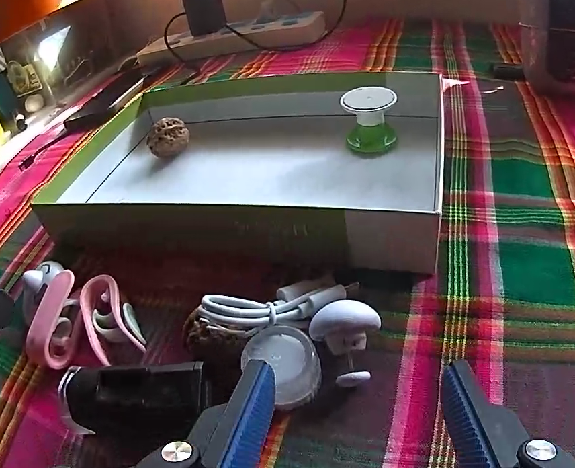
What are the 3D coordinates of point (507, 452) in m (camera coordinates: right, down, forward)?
(0.043, 0.044, 0.066)

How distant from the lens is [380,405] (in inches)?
5.36

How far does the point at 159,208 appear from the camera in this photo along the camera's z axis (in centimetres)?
19.3

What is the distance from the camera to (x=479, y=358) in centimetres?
13.9

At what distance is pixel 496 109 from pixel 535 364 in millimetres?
215

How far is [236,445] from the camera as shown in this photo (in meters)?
0.08

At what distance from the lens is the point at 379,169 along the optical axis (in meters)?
0.24

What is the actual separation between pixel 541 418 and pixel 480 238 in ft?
0.30

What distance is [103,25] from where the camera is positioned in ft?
1.97

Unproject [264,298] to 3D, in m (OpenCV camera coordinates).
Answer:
(-0.011, 0.029, 0.183)

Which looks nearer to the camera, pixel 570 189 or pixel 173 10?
pixel 570 189

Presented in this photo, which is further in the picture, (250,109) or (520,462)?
(250,109)

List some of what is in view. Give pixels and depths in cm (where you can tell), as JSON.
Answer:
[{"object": "white cable", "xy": [250, 314]}, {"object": "white disc", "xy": [283, 364], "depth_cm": 13.9}, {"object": "shallow grey-green box", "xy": [223, 226], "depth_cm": 18.9}, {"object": "green-and-white spool", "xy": [369, 122], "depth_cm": 24.2}, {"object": "dark vial", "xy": [136, 395], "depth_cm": 13.6}, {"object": "walnut", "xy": [167, 138], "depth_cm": 28.0}]

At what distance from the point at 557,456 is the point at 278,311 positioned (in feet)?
0.36

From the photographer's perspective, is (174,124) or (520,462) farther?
(174,124)

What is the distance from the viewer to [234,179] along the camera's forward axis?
25.9cm

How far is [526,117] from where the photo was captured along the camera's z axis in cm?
26.1

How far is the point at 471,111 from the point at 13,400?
348mm
